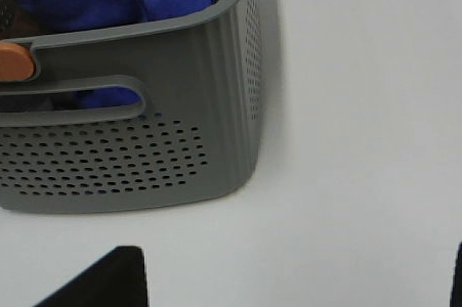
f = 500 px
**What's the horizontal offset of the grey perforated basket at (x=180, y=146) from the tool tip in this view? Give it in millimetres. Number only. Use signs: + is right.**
-82

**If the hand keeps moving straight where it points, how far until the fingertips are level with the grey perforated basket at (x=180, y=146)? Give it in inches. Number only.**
9.6

